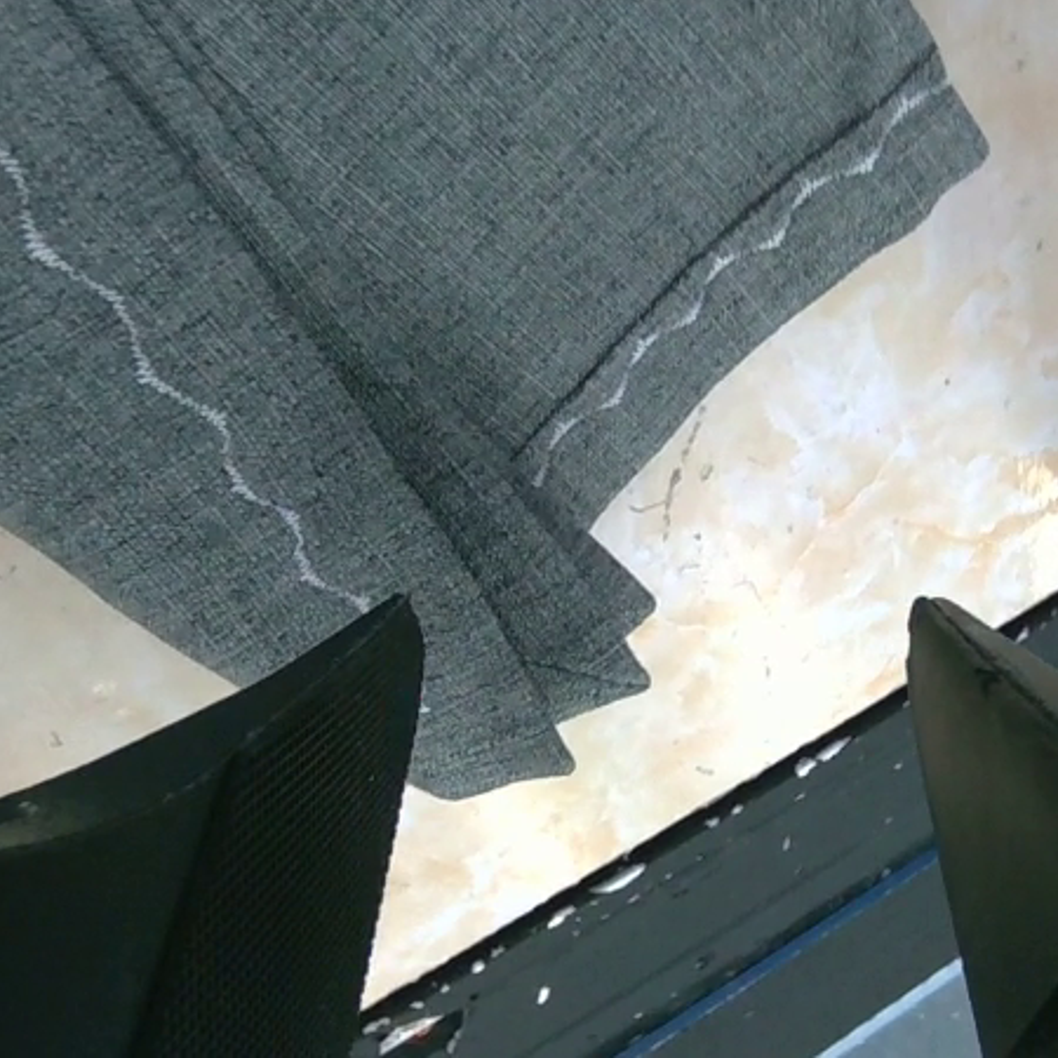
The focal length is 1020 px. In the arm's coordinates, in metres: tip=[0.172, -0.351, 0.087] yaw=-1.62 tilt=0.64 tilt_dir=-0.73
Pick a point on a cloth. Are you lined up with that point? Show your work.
Cloth: pixel (271, 236)
Spot straight below the gripper: (530, 482)
Offset right in the picture ≈ -0.043 m
Offset up in the picture ≈ 0.051 m
Picture right, in the arm's axes = (cos(yaw), sin(yaw)) = (cos(-1.62), sin(-1.62)) = (-0.049, -0.999)
Picture up, in the arm's axes = (-sin(yaw), cos(yaw)) = (0.999, -0.049)
Move = offset right × picture right + offset up × picture up = -0.043 × (-0.049, -0.999) + 0.051 × (0.999, -0.049) = (0.053, 0.040) m
Target = tip + move = (0.172, -0.351) + (0.053, 0.040) = (0.225, -0.311) m
Length of the move = √(0.053² + 0.040²) = 0.066 m
Lined up (within 0.02 m)? 0.066 ≥ 0.02, so no
